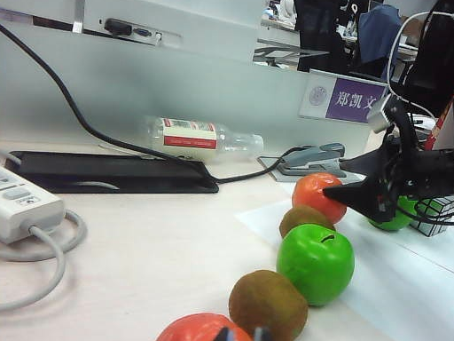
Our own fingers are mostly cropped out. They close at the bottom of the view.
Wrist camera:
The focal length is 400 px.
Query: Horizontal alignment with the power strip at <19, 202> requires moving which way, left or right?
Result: The answer is left.
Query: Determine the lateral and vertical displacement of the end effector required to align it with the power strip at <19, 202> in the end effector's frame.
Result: Move 9.6 inches left and 5.2 inches down.
